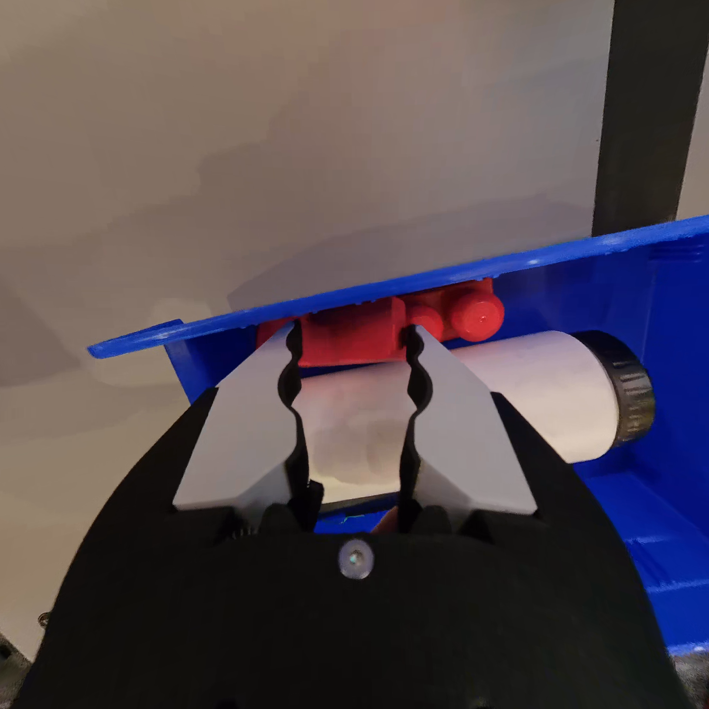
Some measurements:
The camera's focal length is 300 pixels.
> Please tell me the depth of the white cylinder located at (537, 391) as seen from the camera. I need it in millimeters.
The camera is 140 millimeters from the white cylinder located at (537, 391).
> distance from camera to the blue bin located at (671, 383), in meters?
It's about 0.188 meters away.
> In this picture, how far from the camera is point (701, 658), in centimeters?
160.6 centimeters from the camera.
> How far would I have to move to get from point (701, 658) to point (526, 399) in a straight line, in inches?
111.3 inches
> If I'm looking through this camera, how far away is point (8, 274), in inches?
7.2 inches.
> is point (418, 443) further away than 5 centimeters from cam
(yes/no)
yes
